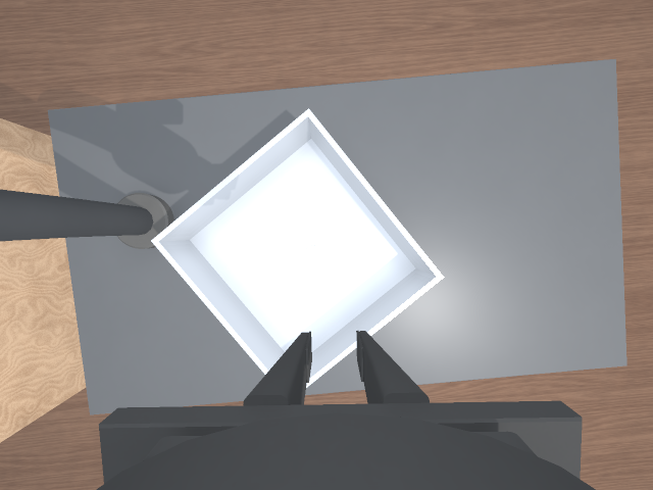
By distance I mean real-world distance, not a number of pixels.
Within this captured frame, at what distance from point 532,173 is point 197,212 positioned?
53.3 cm

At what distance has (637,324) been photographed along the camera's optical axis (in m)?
1.070

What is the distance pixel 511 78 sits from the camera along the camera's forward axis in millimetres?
424

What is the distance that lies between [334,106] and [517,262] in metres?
0.405

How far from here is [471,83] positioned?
16.71 inches

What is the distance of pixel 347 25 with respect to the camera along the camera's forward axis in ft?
3.304

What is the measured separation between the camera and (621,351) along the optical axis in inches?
17.61

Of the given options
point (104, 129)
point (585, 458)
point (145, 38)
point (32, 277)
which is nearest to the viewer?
point (104, 129)

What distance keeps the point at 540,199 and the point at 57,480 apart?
6.375 feet

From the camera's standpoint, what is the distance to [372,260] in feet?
1.425

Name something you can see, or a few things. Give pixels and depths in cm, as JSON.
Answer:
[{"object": "bin", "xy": [271, 240], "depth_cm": 43.2}]

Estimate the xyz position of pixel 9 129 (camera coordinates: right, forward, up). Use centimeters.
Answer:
(-57.1, 46.7, 20.9)

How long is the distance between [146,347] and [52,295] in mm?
257

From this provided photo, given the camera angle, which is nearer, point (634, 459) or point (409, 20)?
point (409, 20)

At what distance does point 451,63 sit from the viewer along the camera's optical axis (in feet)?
3.334

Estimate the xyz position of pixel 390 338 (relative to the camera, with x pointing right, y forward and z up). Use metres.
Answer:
(0.109, 0.444, -0.160)

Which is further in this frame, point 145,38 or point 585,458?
point 585,458

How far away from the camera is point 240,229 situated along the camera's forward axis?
1.413 ft
